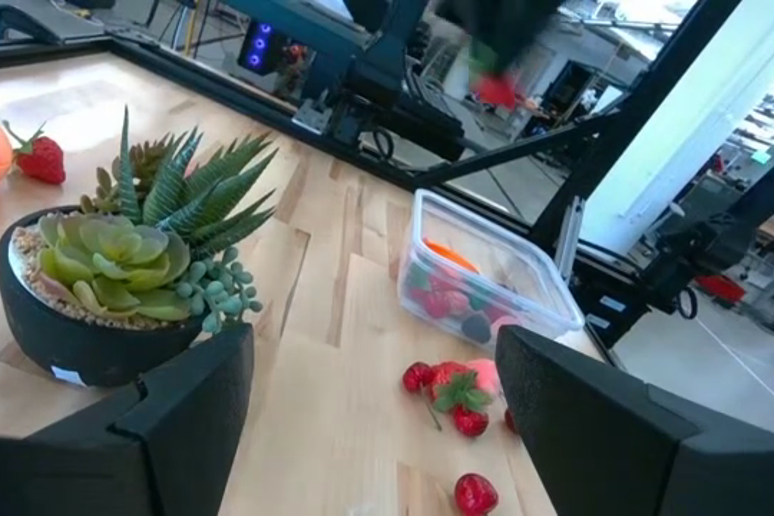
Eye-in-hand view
the dark pot at <88, 341> horizontal side vs hand - Left
shift to point the jaws at the strawberry at <39, 159> - 22.3 centimeters left / 1.2 centimeters up
fingertip approach offset of the strawberry at <39, 159> - 23.8 centimeters
